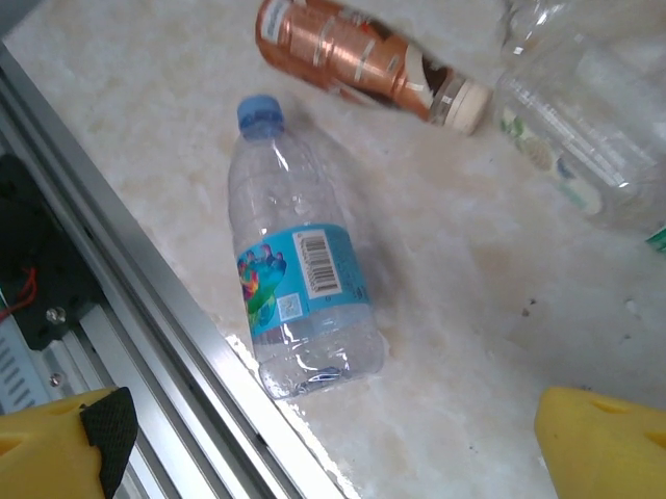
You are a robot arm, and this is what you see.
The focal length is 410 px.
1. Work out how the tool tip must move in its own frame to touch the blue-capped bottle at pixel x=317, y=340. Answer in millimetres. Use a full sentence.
The hand-frame displacement from the fingertips to the blue-capped bottle at pixel x=317, y=340 is 8 mm left, 65 mm down and 109 mm forward.
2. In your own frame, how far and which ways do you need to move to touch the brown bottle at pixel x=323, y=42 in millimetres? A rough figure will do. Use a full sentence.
The hand-frame displacement from the fingertips to the brown bottle at pixel x=323, y=42 is 6 mm left, 81 mm up and 231 mm forward.
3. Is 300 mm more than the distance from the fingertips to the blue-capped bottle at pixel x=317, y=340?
Yes
